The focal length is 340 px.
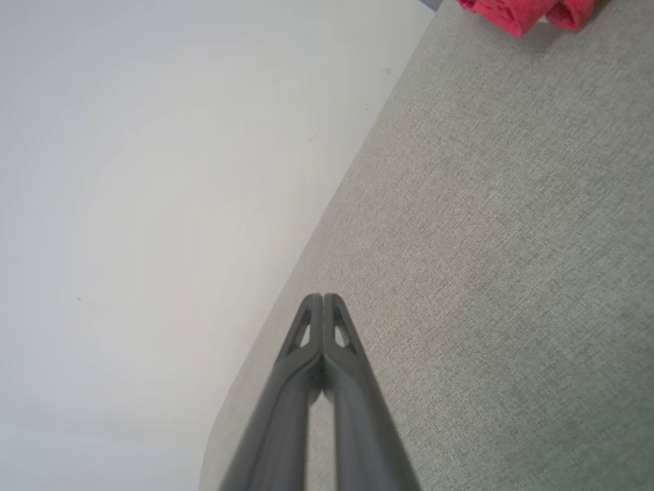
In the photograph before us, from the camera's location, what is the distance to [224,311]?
730 millimetres

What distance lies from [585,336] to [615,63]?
116 millimetres

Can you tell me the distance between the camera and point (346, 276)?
0.29 metres

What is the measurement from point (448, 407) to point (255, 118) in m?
0.49

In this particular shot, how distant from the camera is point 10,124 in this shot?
42.6 cm

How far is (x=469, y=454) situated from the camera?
0.15m

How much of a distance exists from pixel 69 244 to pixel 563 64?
66.2cm

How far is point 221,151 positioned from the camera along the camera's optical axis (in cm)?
54.5

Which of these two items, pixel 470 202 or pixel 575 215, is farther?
pixel 470 202

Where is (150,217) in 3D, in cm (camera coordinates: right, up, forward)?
(-30.3, 4.8, 57.1)

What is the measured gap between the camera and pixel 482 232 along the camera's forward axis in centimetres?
17.6

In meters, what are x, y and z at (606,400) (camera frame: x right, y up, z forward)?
(0.094, -0.052, 0.113)

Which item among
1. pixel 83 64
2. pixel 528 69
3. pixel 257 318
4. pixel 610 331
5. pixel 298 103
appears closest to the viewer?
pixel 610 331

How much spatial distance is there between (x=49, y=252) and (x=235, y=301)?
34.0 cm

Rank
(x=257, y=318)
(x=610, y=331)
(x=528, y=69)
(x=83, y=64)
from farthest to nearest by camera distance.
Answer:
(x=257, y=318) > (x=83, y=64) > (x=528, y=69) > (x=610, y=331)

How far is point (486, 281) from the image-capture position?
0.17m

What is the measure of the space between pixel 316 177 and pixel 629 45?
1.647 feet

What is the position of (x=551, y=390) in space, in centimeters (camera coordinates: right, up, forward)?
(8.5, -5.5, 12.8)

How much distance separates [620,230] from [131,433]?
1.07m

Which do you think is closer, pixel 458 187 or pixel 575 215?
pixel 575 215

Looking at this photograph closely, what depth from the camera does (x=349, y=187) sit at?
36.6cm

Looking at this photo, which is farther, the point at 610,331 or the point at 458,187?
the point at 458,187

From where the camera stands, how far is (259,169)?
1.905 ft
